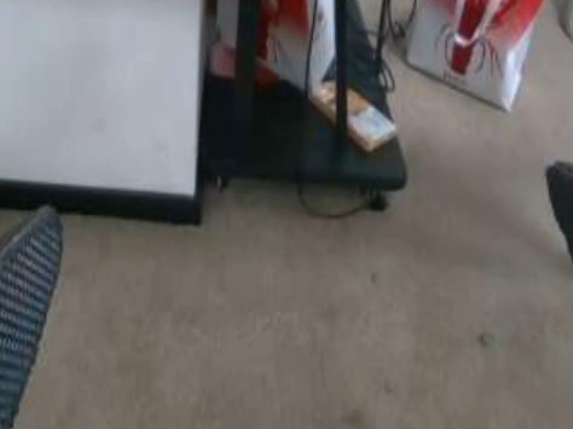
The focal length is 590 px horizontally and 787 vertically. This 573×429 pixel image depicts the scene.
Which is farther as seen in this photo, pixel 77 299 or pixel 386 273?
pixel 386 273

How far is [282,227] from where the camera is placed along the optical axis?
1152mm

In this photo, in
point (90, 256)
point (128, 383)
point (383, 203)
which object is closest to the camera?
point (128, 383)

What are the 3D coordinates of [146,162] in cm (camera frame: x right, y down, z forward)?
(-25.2, -7.0, 105.3)

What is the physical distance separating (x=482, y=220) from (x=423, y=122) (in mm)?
283

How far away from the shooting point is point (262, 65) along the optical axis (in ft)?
4.21

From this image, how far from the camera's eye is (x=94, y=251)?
3.408 feet

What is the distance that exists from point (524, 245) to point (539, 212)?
4.46 inches

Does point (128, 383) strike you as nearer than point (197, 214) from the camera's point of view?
Yes

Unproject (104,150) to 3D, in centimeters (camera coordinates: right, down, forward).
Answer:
(-32.5, -8.5, 103.4)

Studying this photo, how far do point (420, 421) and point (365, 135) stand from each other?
46.0cm

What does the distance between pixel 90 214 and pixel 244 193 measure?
306 mm

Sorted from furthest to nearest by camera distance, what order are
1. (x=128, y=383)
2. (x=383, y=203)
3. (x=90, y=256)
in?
(x=383, y=203) → (x=90, y=256) → (x=128, y=383)

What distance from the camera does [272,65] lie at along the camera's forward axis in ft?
4.17

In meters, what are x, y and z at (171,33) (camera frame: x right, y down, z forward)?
(-0.186, -0.220, 0.933)

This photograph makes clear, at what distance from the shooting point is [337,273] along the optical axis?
43.35 inches

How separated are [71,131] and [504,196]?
0.92 m

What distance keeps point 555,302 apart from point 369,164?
1.295ft

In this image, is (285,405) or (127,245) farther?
(127,245)

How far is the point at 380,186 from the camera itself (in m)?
1.18

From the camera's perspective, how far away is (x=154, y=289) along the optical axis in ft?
3.31

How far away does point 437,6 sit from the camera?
1.53 m

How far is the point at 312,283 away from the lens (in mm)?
1073
